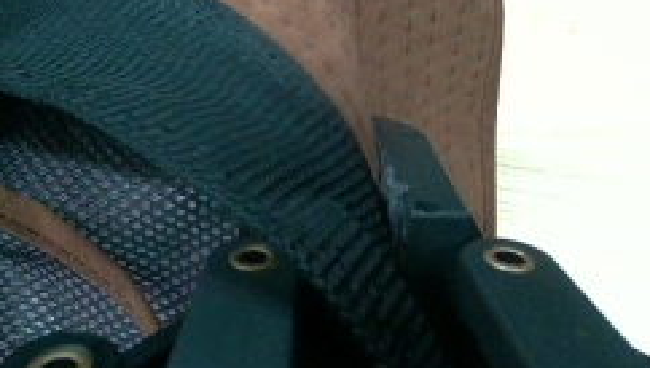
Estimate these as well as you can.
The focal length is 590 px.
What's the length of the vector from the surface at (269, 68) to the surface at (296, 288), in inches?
1.4 in.
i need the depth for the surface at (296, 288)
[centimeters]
7.2 cm.
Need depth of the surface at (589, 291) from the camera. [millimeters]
230 mm.
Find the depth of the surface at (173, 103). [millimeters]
81 mm.
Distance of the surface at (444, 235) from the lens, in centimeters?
8.0 cm.
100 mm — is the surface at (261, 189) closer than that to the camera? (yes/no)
Yes.
